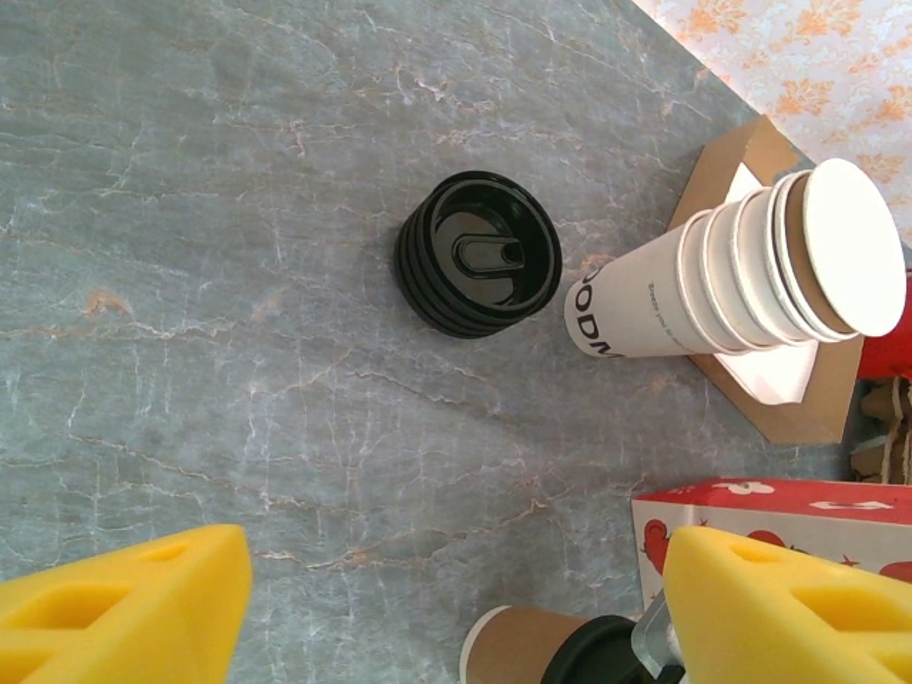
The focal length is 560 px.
[INFO] fingertip-to-cup at [624, 309] lateral offset: 10.4 centimetres to the right.
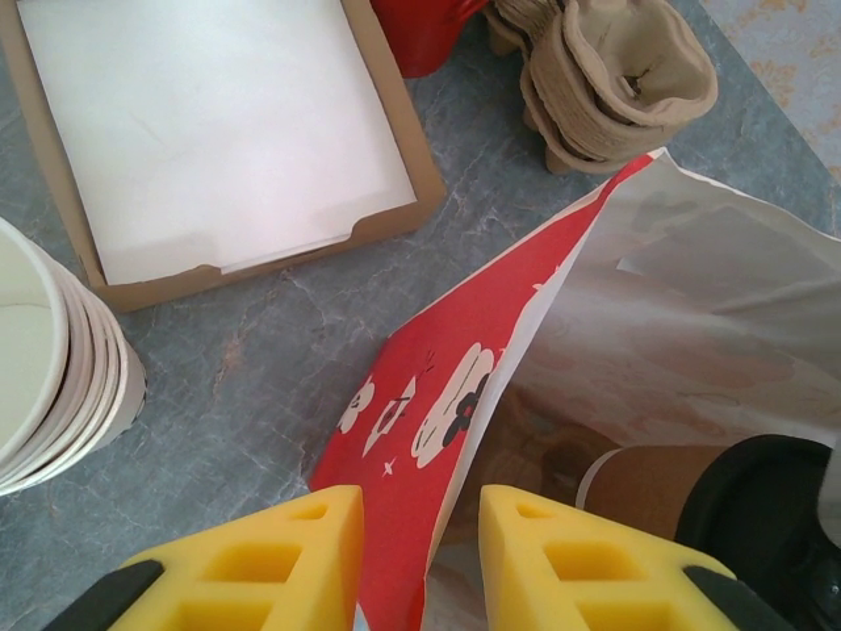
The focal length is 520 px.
[INFO] fingertip-to-cardboard tray at [377, 226] lateral offset: 2.8 centimetres to the left.
